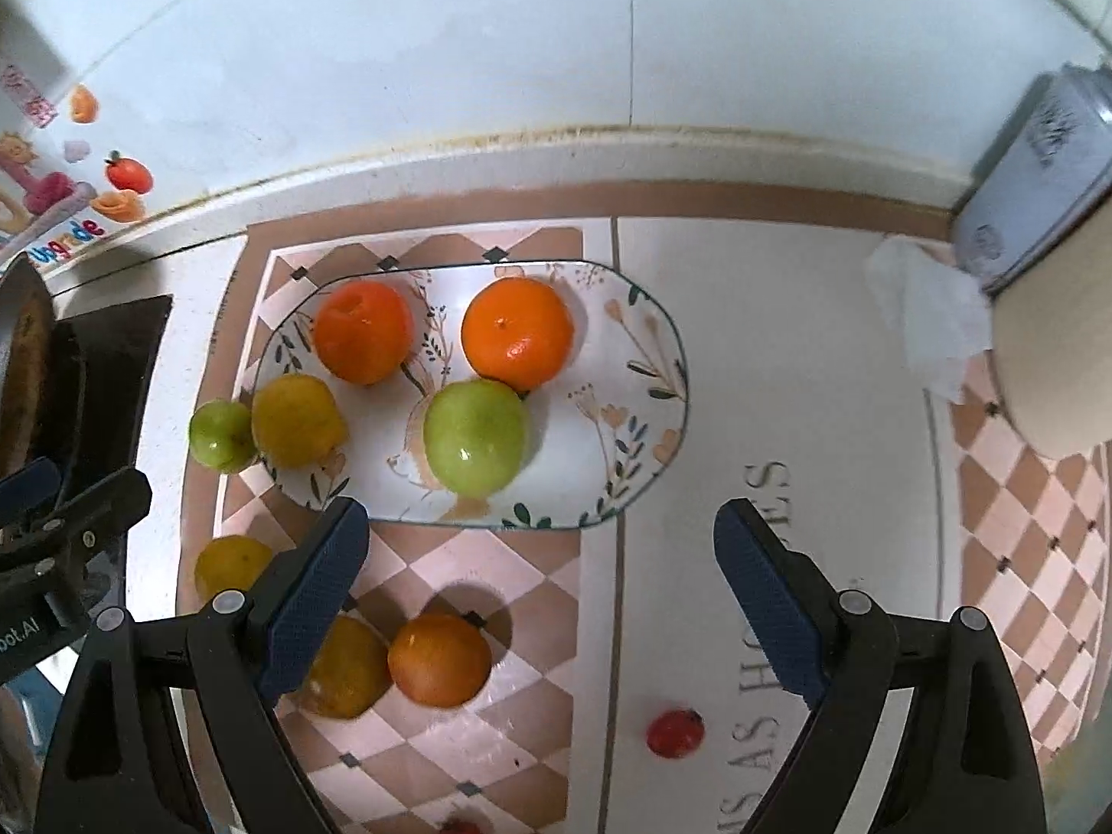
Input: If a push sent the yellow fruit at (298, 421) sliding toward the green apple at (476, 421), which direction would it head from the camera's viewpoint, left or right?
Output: right
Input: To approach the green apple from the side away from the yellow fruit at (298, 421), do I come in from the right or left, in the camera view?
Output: right
